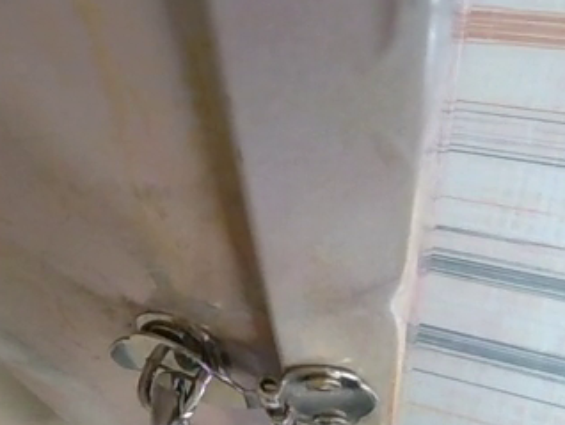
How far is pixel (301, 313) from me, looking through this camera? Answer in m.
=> 0.079 m
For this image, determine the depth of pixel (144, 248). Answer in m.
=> 0.078 m
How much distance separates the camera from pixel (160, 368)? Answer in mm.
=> 90 mm
